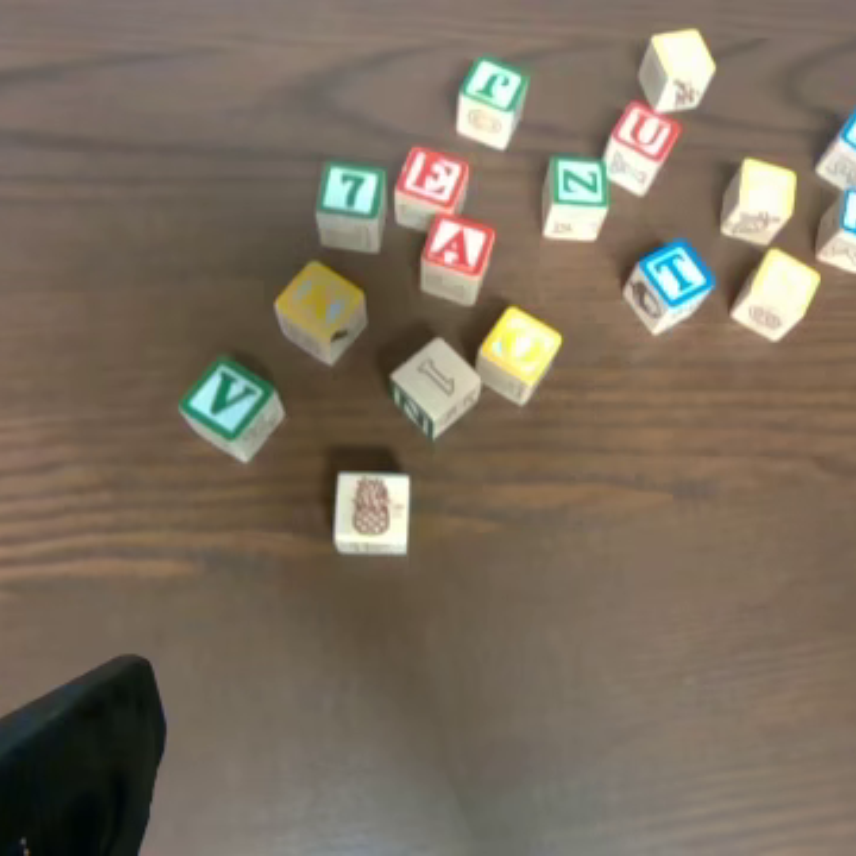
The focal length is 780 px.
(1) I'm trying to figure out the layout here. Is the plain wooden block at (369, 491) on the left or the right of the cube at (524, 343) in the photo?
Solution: left
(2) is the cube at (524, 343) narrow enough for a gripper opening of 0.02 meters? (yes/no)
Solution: no
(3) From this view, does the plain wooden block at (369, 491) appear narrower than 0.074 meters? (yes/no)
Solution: yes
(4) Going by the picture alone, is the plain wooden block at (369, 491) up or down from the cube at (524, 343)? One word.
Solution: down
